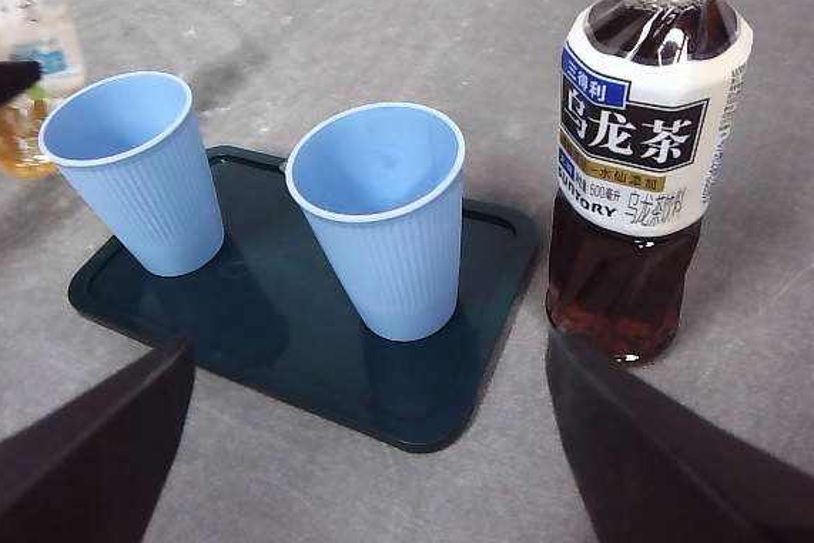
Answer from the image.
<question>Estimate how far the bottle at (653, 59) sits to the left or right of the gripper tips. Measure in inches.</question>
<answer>Right 3.5 inches</answer>
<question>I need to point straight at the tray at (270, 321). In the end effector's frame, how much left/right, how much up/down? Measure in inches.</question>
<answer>Left 2.3 inches / down 5.0 inches</answer>
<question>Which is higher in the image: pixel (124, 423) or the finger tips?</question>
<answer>The finger tips</answer>
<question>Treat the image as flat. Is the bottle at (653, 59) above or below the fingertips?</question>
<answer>Above</answer>
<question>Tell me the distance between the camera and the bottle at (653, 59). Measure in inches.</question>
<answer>Around 8.1 inches</answer>
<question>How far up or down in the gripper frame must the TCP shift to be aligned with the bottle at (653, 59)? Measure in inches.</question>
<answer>Up 1.6 inches</answer>
